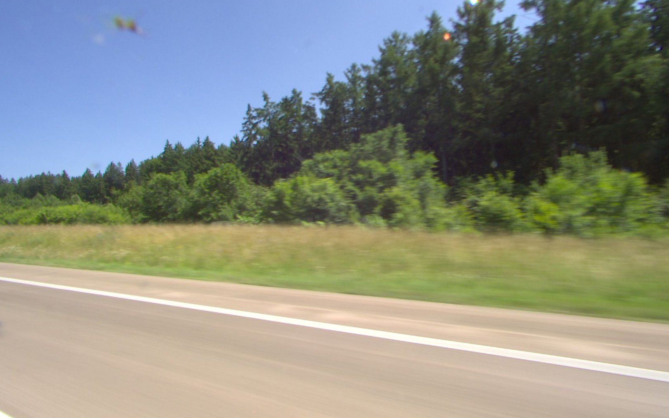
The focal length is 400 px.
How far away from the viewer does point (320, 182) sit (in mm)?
32331

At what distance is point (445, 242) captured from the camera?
1502 cm

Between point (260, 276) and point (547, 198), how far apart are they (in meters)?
18.2

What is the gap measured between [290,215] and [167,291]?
22449 millimetres

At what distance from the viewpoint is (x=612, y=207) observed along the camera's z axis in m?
21.1

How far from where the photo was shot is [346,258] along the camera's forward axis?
46.9ft

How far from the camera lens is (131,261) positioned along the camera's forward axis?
18445 millimetres

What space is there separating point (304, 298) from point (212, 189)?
42.2 m

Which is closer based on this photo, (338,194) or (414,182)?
(338,194)

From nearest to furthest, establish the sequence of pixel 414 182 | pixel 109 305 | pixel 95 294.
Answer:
pixel 109 305 → pixel 95 294 → pixel 414 182

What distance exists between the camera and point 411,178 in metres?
37.7

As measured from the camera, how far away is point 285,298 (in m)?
8.72

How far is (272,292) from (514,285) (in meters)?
5.80

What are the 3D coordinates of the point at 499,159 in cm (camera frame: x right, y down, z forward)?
(1957, -561, 4726)

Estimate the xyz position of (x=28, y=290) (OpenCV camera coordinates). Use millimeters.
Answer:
(-7566, 1945, 10057)

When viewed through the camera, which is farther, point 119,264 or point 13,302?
point 119,264

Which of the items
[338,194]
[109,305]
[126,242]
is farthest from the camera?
[338,194]

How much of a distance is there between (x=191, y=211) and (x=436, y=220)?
39.9 m

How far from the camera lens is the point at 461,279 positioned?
1042cm

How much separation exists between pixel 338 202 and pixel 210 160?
42.3 m

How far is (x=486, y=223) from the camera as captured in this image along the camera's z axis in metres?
22.8

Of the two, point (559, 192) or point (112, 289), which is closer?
point (112, 289)

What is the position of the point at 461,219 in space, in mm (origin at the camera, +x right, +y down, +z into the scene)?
(8411, 683, 26402)
